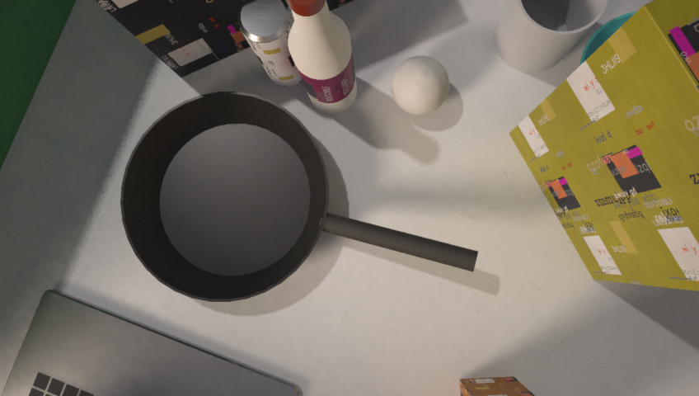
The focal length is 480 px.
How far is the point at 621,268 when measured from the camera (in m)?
0.47

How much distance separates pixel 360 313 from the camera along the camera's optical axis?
1.854 ft

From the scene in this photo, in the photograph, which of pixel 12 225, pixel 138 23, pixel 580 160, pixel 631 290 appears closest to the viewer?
pixel 580 160

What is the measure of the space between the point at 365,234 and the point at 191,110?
0.25 meters

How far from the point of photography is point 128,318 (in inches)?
22.78

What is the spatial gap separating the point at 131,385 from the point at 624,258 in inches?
21.50

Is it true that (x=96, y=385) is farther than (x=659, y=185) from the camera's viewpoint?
Yes

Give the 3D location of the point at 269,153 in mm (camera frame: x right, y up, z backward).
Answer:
(-98, 55, -591)

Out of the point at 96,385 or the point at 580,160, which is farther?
the point at 96,385

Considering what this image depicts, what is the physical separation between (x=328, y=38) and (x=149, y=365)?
419 mm

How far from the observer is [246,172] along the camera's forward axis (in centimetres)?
59.0

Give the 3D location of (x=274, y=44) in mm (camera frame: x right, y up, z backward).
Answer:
(-74, 153, -482)

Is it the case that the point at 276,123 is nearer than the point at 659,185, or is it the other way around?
the point at 659,185

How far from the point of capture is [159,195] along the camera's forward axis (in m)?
0.59

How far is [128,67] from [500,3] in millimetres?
477

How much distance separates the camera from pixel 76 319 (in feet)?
1.88

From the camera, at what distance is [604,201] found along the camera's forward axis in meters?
0.44

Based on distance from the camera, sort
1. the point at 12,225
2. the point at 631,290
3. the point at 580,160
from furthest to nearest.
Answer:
1. the point at 12,225
2. the point at 631,290
3. the point at 580,160

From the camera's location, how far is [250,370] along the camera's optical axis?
0.55 metres

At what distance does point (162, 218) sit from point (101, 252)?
8.7 cm

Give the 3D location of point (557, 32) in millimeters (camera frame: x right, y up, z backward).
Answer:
(209, 166, -486)

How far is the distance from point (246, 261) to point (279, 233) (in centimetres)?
5.0

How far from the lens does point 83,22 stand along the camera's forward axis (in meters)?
0.63
